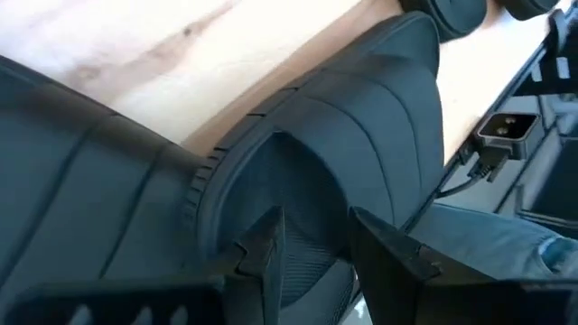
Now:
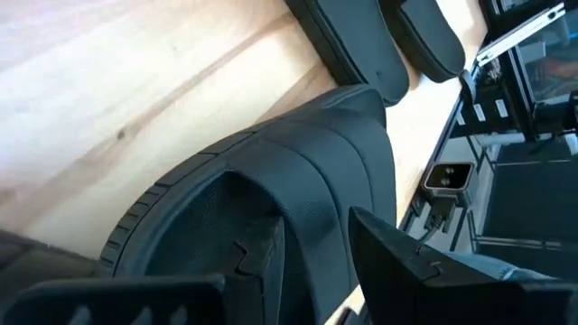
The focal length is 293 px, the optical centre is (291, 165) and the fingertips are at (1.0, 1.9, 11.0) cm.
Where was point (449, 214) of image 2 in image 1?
[498, 164]
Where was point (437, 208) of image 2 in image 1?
[486, 157]
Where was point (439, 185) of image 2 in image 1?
[494, 134]
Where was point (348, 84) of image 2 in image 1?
[412, 9]
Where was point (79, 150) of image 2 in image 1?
[152, 40]
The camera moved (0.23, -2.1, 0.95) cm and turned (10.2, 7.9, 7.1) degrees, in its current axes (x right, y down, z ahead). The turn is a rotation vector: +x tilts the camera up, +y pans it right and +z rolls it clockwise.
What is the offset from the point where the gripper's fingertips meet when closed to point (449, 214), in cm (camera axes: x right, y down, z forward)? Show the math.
Match in image 1: (498, 164)
Lens distortion: small
Corrected for the turn = (498, 164) rotated by (-10.2, -7.9, -7.1) degrees = (445, 193)
Shift in y = 193 - 214 = -21 px
Pixels from centre = 193 - 165 = 28 px
Depth = (focal length * move down - pixels from centre * move ahead) / shift = (293 * (-2.1) - 28 * 0.95) / (-21) = (-615.3 - 26.6) / (-21) = -641.9 / (-21) = 30.6 cm
Right of the camera = (x - centre x) * depth / focal length = (449 - 291) * 30.6 / 293 = 16.5 cm
Down from the camera = (y - centre y) * depth / focal length = (214 - 165) * 30.6 / 293 = 5.1 cm
Offset = (right, down, depth) - fingertips = (16.5, 5.1, 30.6) - (1.0, 1.9, 11.0) = (15.5, 3.2, 19.6) cm
Between the fingers? no
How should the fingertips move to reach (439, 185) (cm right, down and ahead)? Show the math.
Match in image 1: (494, 134)
Lens distortion: small
Corrected for the turn = (494, 134) rotated by (-10.2, -7.9, -7.1) degrees = (436, 166)
Shift in y = 166 - 185 = -19 px
Pixels from centre = 166 - 165 = 1 px
Depth = (focal length * move down - pixels from centre * move ahead) / shift = (293 * (-2.1) - 1 * 0.95) / (-19) = (-615.3 - 0.95) / (-19) = -616.25 / (-19) = 32.4 cm
Right of the camera = (x - centre x) * depth / focal length = (439 - 291) * 32.4 / 293 = 16.4 cm
Down from the camera = (y - centre y) * depth / focal length = (185 - 165) * 32.4 / 293 = 2.2 cm
Offset = (right, down, depth) - fingertips = (16.4, 2.2, 32.4) - (1.0, 1.9, 11.0) = (15.4, 0.3, 21.4) cm
Between the fingers? no
